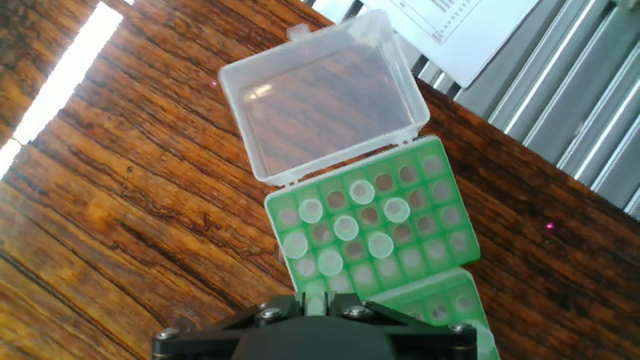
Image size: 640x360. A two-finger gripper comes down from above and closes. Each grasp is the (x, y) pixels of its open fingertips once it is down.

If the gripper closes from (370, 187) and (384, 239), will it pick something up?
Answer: No

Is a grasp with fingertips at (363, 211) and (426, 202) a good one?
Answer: Yes

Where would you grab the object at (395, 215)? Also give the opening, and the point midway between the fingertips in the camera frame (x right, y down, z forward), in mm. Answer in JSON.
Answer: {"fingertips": [[382, 235], [408, 182]], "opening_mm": 38, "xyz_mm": [46, 21, 288]}

